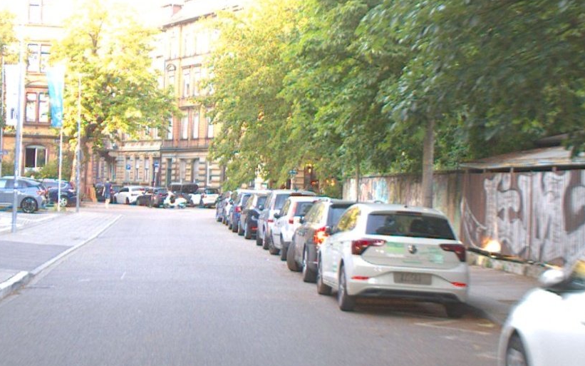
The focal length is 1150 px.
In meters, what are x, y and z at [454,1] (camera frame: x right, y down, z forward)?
(1.99, -2.13, 14.50)

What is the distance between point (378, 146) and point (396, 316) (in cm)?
1491

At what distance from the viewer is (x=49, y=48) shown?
241 feet

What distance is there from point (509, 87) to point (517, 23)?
1.02m

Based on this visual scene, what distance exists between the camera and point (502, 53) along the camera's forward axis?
51.5 ft

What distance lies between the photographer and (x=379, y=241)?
1520 cm

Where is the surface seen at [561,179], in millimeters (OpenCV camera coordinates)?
(4762, -64, 21039)

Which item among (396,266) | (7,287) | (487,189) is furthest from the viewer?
(487,189)

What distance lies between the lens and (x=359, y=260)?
612 inches

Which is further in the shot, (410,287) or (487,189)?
(487,189)

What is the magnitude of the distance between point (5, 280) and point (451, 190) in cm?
1648

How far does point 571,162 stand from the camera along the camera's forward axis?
21.6 metres

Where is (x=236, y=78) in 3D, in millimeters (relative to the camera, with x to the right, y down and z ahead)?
(-2452, -4286, 49701)

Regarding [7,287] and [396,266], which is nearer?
[396,266]

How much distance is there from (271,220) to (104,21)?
1793 inches

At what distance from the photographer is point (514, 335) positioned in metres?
8.37

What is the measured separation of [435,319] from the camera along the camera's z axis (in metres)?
14.7

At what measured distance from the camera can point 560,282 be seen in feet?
25.1

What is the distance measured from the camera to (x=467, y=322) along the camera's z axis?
14.6 m

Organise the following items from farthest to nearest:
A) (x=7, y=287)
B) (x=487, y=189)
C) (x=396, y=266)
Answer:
1. (x=487, y=189)
2. (x=7, y=287)
3. (x=396, y=266)

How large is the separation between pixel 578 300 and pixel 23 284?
41.1 feet

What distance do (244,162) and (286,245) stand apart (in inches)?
945
